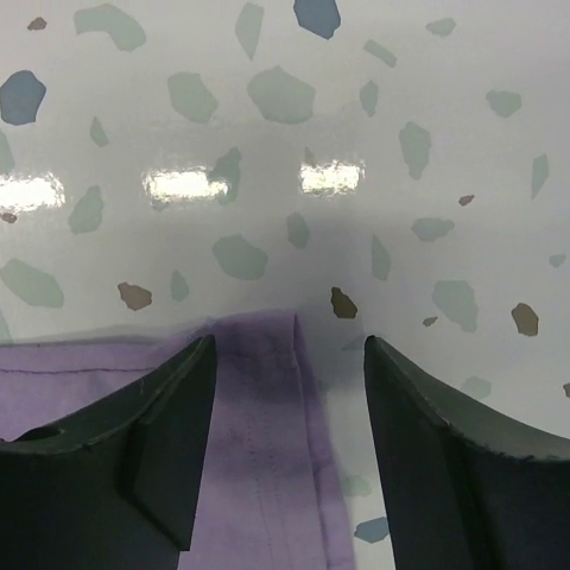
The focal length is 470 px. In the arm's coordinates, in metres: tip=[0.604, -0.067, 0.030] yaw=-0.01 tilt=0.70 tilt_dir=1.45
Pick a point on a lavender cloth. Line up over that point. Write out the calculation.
Lavender cloth: at (272, 511)
Going straight down, the gripper lands at: (286, 340)
Offset right in the image ≈ -0.005 m
Offset up in the image ≈ -0.069 m
Image right, in the arm's axes = (cos(yaw), sin(yaw)) = (cos(-0.01), sin(-0.01)) = (1.000, -0.010)
Image up, in the arm's axes = (-sin(yaw), cos(yaw)) = (0.010, 1.000)
Move = offset right · image right + offset up · image up = -0.005 · (1.000, -0.010) + (-0.069) · (0.010, 1.000) = (-0.006, -0.069) m
Goal = tip + move = (0.604, -0.067) + (-0.006, -0.069) = (0.598, -0.136) m
Length of the move = √((-0.006)² + (-0.069)²) = 0.069 m
Lined up before the move (within 0.02 m)? 0.069 ≥ 0.02, so no
